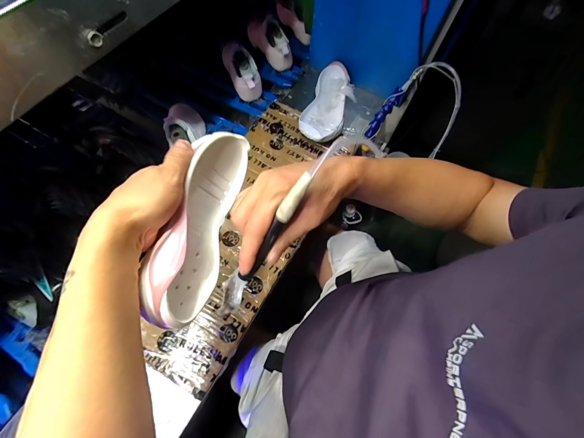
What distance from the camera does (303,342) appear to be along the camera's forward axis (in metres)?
0.396

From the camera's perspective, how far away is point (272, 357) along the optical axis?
1.700 ft

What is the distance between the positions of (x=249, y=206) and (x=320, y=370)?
0.625ft

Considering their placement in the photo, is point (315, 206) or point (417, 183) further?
point (417, 183)

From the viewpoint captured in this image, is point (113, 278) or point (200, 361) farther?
point (200, 361)

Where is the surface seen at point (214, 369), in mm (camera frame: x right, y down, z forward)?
(-128, 250, 467)

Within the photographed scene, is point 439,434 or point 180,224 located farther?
point 180,224

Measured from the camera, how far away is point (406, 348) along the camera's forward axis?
241 mm

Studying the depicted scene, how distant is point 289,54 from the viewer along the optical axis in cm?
77.1

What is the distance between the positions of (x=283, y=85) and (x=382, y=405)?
0.798 meters

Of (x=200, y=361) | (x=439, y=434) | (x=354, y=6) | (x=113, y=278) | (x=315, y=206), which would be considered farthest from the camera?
(x=354, y=6)

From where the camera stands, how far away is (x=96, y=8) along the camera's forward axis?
31.1 cm

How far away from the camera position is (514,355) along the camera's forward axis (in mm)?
167

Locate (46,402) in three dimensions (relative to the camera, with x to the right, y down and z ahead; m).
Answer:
(-0.158, 0.118, 0.181)

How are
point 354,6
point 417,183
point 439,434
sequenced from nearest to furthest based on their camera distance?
1. point 439,434
2. point 417,183
3. point 354,6

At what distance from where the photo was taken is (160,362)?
0.460m

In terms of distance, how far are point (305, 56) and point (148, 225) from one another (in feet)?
2.630

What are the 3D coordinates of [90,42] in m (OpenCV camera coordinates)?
(-0.229, -0.200, 0.319)

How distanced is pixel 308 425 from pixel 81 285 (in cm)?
22.9

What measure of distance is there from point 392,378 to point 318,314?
0.202 meters

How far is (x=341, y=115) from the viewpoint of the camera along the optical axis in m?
0.656

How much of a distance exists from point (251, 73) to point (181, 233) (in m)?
0.549

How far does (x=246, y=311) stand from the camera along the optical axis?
0.504 meters
